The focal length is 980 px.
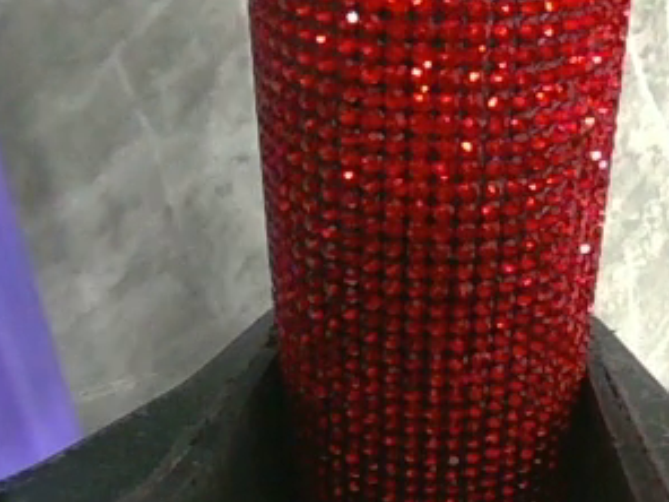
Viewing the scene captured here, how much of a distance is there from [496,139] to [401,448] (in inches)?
1.41

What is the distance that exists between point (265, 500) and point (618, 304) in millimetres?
226

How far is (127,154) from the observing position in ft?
0.71

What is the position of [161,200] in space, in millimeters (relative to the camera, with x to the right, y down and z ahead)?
(-37, -11, 223)

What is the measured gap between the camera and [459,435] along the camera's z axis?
0.332 feet

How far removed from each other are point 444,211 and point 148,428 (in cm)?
3.7

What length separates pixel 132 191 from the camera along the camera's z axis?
8.61 inches

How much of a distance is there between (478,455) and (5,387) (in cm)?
10.6

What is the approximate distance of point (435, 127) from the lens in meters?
0.09

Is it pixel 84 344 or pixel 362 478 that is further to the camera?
pixel 84 344

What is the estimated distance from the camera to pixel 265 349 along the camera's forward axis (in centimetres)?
12.3

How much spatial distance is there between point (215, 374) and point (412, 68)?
4.9 centimetres

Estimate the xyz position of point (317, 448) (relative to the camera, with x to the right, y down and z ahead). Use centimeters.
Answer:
(-0.1, 2.2, 10.9)

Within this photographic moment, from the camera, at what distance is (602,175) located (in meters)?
0.10

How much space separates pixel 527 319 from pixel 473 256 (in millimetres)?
10

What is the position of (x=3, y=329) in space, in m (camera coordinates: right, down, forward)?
(-0.056, 0.013, 0.179)

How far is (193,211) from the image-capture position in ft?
0.74

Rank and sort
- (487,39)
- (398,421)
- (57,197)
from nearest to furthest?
(487,39)
(398,421)
(57,197)

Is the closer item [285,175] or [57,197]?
[285,175]

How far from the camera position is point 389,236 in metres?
0.09

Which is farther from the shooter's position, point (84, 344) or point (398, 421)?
point (84, 344)

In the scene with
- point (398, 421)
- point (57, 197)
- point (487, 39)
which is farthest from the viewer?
point (57, 197)

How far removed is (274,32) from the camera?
0.09m
